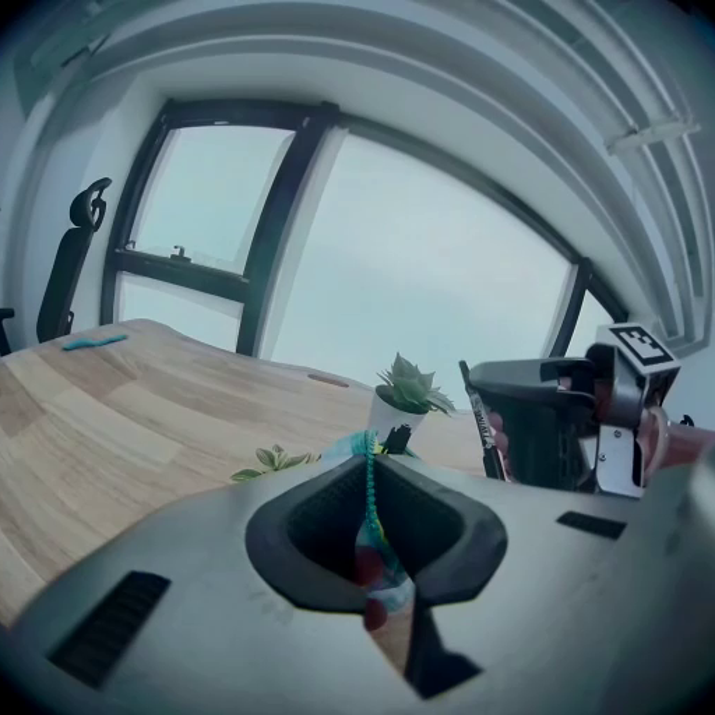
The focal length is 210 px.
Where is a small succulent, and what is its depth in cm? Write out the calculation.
Location: (408, 391)
Edge pixels: (385, 374), (452, 411)
Size in the image = sqrt((452 - 385)^2 + (411 - 374)^2) = 77 px
Actual size: about 13.7 cm
Distance = focal length * actual size / size in the image = 210 * 13.7 / 77 = 37.4 cm
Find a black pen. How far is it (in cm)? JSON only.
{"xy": [492, 458], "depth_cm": 13.6}
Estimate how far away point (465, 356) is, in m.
1.049
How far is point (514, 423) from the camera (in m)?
0.147
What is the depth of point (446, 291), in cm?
94.5
